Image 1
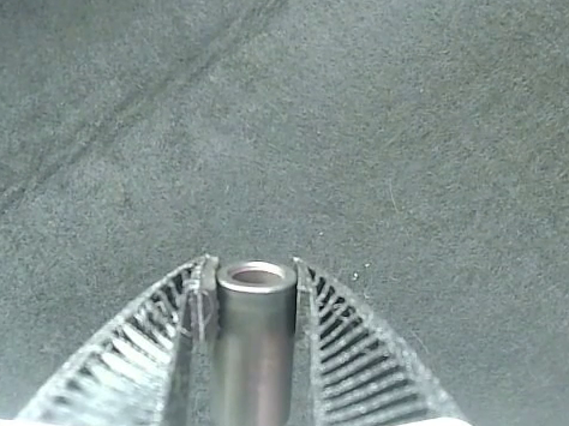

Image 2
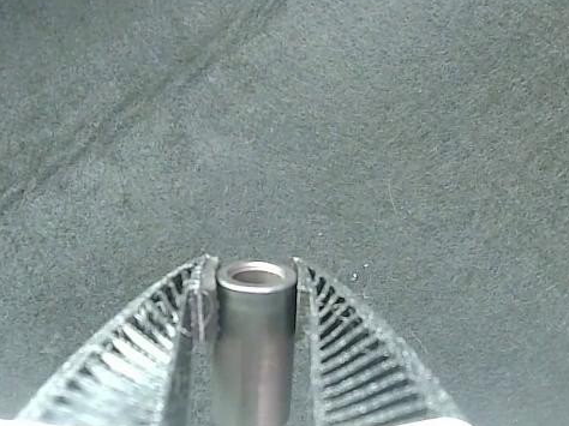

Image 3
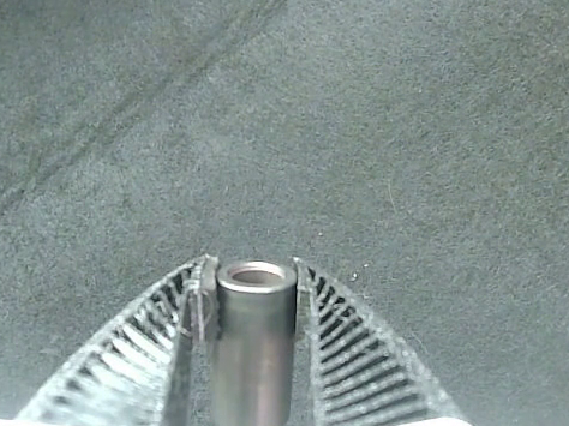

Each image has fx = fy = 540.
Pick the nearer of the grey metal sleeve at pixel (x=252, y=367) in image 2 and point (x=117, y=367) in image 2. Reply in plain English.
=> Point (x=117, y=367) in image 2 is nearer the lens.
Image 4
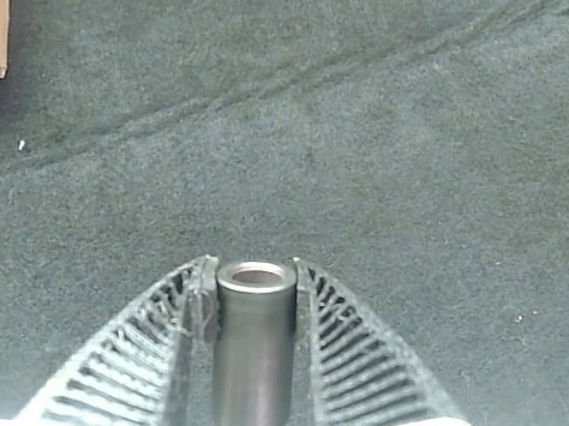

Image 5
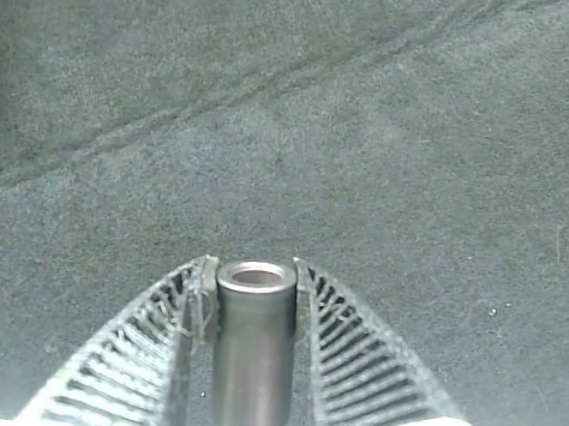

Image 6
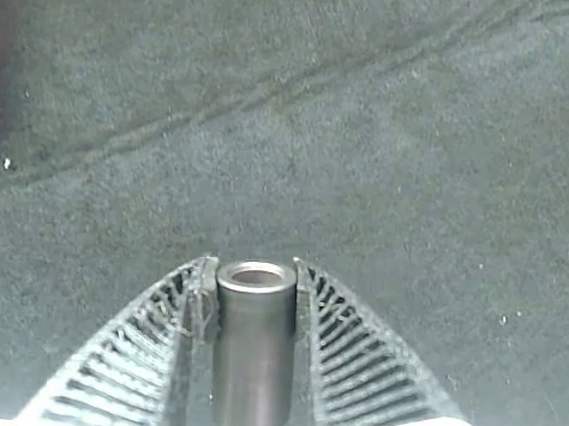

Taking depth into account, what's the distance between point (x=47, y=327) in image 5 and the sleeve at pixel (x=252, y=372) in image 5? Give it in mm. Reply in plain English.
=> approx 129 mm
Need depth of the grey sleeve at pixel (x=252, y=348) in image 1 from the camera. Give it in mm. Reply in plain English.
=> Close to 122 mm.
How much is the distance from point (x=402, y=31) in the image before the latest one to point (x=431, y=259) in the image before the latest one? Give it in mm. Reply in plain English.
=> Best guess: 89 mm.
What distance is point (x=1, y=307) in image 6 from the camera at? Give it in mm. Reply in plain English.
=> Its depth is about 225 mm.
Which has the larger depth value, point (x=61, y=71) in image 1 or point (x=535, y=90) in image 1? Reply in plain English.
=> Point (x=61, y=71) in image 1 is further.
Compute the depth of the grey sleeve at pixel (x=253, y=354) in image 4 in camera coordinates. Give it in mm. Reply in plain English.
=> I'd estimate 122 mm.
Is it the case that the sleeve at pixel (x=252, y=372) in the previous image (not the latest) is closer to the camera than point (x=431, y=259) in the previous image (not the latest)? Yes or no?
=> Yes.
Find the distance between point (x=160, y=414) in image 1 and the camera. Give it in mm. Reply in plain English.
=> I'd say 85 mm.
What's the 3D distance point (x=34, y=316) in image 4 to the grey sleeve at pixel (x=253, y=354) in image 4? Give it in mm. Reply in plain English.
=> 137 mm or so.
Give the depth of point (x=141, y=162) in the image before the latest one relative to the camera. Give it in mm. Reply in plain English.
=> Roughly 222 mm from the viewpoint.
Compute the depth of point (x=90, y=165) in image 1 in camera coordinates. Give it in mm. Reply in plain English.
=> Approximately 223 mm.
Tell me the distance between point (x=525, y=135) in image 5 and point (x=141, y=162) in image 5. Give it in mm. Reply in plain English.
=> roughly 148 mm
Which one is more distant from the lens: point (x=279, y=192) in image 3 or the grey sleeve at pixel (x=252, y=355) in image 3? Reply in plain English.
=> point (x=279, y=192) in image 3
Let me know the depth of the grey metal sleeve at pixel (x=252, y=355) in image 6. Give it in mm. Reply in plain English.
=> Around 124 mm.
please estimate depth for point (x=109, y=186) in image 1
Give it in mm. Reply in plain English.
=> Roughly 220 mm from the viewpoint.
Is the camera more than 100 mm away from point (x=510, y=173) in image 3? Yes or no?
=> Yes.
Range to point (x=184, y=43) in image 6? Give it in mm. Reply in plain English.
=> Roughly 231 mm from the viewpoint.
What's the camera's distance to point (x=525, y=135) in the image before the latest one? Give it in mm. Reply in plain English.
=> Roughly 201 mm.
